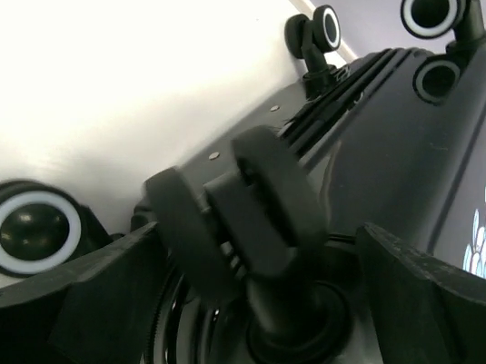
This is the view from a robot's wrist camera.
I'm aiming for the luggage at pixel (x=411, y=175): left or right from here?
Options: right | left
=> right
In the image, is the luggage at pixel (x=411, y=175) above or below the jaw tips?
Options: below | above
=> above
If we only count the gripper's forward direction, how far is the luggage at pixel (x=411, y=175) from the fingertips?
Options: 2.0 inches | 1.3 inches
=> 2.0 inches
